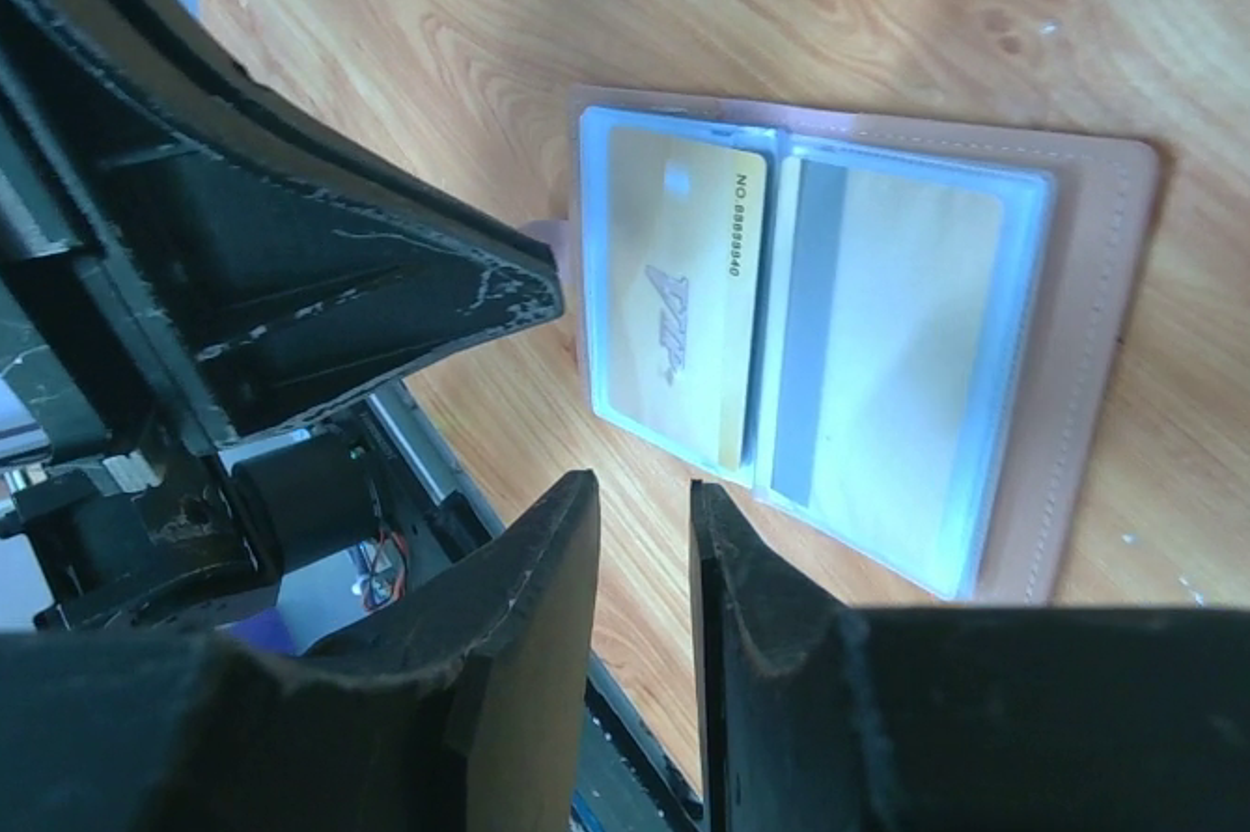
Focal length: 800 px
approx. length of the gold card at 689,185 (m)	0.084
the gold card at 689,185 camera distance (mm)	203
